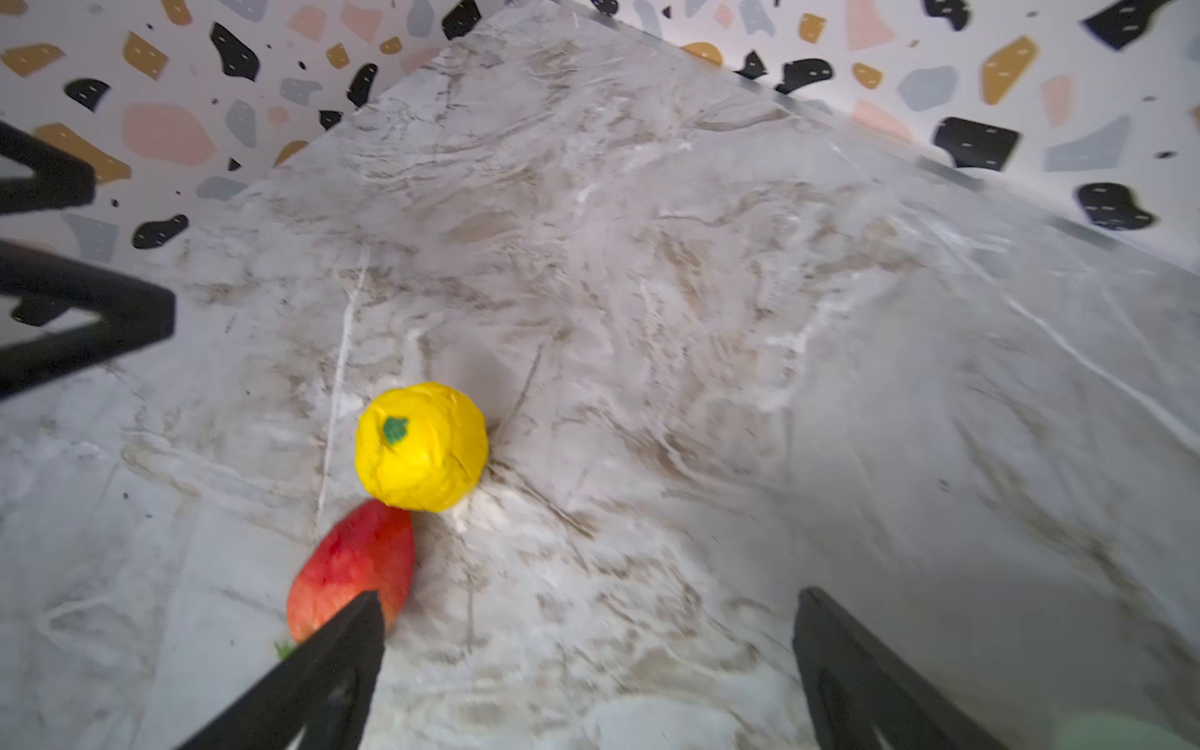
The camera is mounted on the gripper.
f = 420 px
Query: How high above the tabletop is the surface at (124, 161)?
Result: 0.029m
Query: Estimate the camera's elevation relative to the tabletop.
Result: 0.257m
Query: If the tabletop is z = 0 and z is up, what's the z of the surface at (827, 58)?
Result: 0.020m
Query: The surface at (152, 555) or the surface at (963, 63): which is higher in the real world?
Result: the surface at (963, 63)
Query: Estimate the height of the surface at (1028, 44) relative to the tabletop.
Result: 0.067m
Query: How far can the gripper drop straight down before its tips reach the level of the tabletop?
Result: 0.151m
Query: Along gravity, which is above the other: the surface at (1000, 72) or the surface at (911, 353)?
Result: the surface at (1000, 72)
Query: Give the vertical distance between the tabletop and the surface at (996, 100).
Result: 0.032m
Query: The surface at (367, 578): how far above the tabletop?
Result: 0.043m
